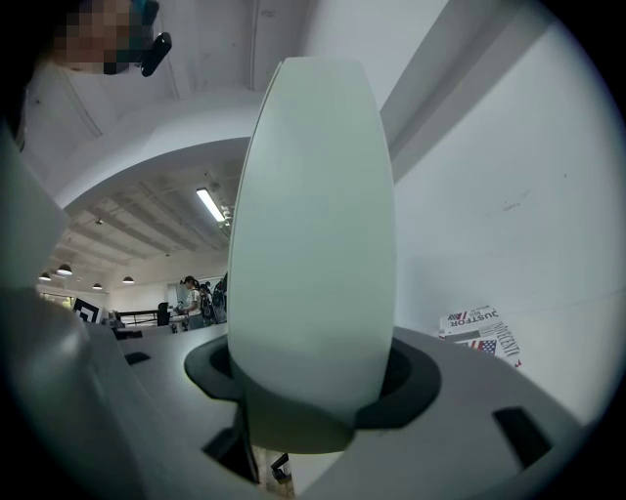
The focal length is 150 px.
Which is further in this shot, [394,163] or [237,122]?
[237,122]

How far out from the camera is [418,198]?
47.3 cm

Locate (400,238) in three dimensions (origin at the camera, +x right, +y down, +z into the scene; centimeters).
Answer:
(38.4, -4.2, 59.8)

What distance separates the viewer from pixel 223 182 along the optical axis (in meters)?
2.35

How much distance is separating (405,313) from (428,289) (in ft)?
0.66

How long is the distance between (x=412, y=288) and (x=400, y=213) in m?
0.33

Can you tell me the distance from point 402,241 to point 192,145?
5.042 ft

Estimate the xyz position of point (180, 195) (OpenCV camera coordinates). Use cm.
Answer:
(-292.8, -115.8, 249.3)

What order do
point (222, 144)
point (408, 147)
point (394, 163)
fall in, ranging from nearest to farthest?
point (408, 147) < point (394, 163) < point (222, 144)

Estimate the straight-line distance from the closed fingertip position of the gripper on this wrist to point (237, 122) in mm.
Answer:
1526

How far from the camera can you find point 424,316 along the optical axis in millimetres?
509

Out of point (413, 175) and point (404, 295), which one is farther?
point (404, 295)

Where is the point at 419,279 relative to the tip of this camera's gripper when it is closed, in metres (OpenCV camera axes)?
(0.444, 0.078, 0.423)

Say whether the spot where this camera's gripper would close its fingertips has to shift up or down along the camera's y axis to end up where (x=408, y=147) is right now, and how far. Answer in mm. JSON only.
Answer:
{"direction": "up", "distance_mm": 438}

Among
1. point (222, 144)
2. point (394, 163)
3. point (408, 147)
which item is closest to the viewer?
point (408, 147)

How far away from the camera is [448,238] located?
1.273 ft

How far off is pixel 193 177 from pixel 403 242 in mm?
3429

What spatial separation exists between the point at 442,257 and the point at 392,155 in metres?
0.46

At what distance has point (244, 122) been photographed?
94.8cm

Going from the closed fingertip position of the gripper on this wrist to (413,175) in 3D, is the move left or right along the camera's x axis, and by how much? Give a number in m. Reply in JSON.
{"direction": "right", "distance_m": 0.384}

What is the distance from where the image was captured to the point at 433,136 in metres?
0.34

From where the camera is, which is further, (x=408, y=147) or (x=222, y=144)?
(x=222, y=144)

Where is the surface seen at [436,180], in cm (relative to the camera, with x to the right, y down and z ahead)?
(41.0, -22.8, 38.2)

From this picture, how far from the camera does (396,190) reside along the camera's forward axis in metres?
0.56

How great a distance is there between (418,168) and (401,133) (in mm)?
167

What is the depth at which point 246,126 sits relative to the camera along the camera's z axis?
941 millimetres

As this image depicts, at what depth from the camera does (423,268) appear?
0.51 metres
